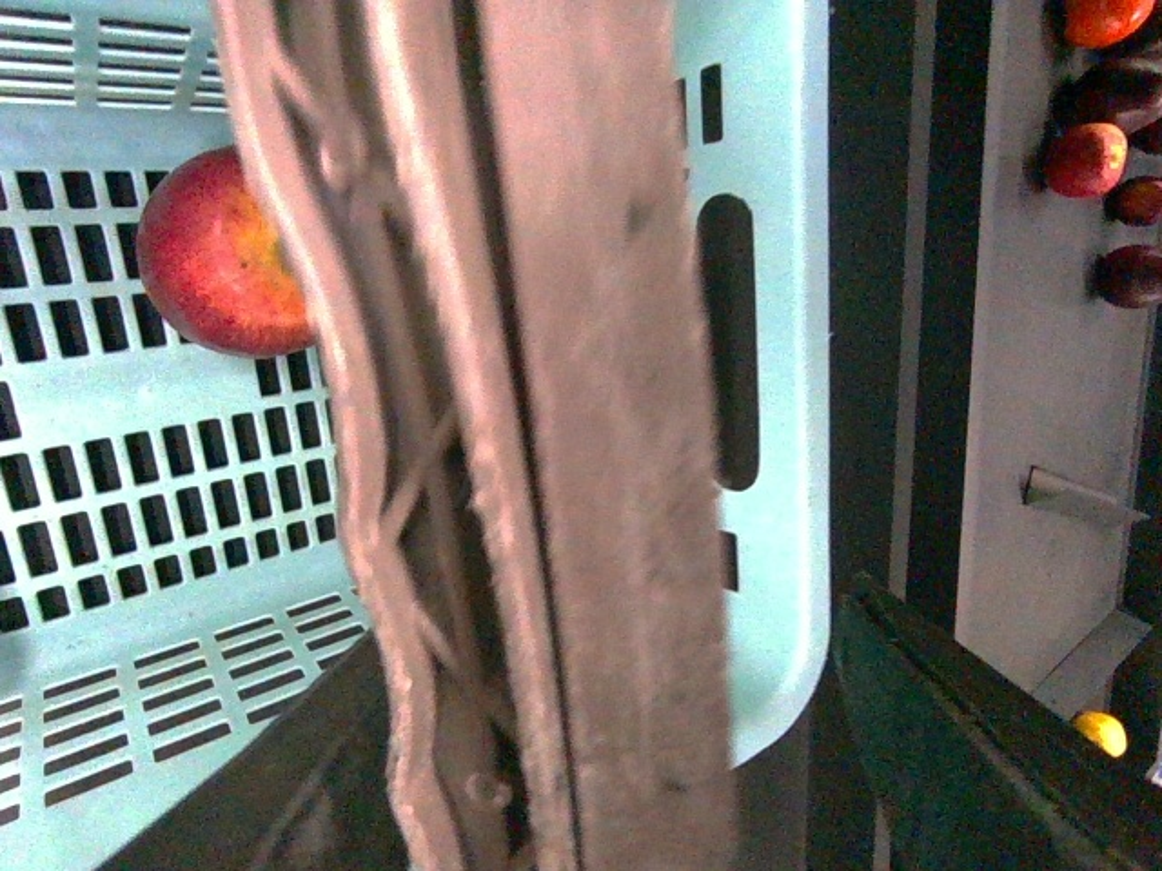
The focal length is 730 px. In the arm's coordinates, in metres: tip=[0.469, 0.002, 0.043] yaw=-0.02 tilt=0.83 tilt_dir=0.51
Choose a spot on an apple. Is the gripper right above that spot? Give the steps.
Apple: pixel (224, 254)
Going straight down, the gripper lands at: (148, 418)
Error right in the image ≈ 0.012 m
Error up in the image ≈ 0.061 m
Image right, in the arm's axes = (cos(yaw), sin(yaw)) = (cos(-0.02), sin(-0.02)) = (1.000, -0.020)
Image up, in the arm's axes = (-sin(yaw), cos(yaw)) = (0.020, 1.000)
Move = error right × image right + error up × image up = 0.012 × (1.000, -0.020) + 0.061 × (0.020, 1.000) = (0.013, 0.061) m
New position = tip + move = (0.469, 0.002) + (0.013, 0.061) = (0.482, 0.063) m
Distance to move = √(0.013² + 0.061²) = 0.062 m
Lined up (within 0.02 m)? 0.062 ≥ 0.02, so no
